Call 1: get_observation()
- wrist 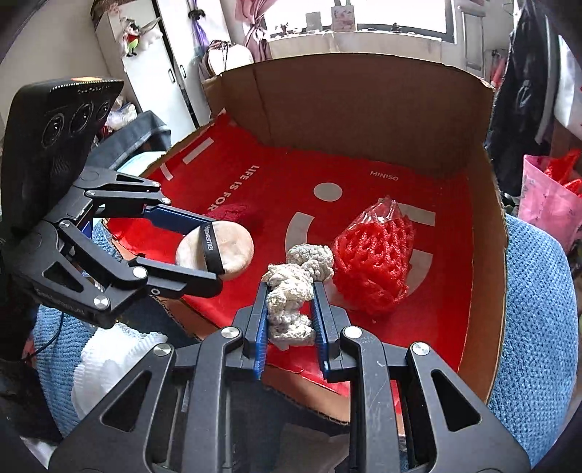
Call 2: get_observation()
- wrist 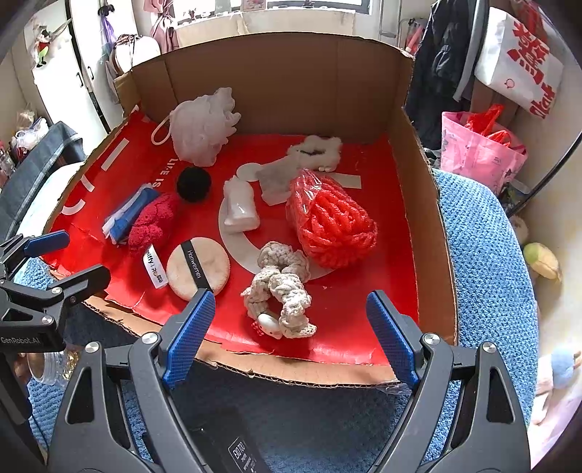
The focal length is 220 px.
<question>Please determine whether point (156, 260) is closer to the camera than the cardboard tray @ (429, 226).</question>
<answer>No</answer>
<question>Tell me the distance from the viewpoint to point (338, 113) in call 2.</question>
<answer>Point (338, 113) in call 2 sits about 23.4 cm away.</answer>
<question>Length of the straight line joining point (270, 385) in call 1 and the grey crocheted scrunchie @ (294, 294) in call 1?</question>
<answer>Somewhere around 5.2 cm.</answer>
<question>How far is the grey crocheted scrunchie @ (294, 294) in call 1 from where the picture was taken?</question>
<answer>Approximately 9.4 cm.</answer>
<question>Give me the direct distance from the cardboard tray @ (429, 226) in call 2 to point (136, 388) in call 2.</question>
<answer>Roughly 16.6 cm.</answer>
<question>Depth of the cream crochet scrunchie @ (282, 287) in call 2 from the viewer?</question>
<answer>Close to 13.3 cm.</answer>
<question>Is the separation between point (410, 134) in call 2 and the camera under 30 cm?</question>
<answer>Yes</answer>
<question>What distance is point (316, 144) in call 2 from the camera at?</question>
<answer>The camera is 24.4 cm from point (316, 144) in call 2.</answer>
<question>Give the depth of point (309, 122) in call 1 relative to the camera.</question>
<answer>Depth: 26.9 cm.</answer>
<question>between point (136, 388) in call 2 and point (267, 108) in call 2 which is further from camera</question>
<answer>I think point (267, 108) in call 2.</answer>
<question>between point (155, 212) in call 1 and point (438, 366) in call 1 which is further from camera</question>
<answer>Point (155, 212) in call 1, it's more distant.</answer>
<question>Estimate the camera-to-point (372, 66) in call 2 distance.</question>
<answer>17.6 cm.</answer>
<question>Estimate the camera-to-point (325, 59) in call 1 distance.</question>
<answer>Looks like 19.1 cm.</answer>
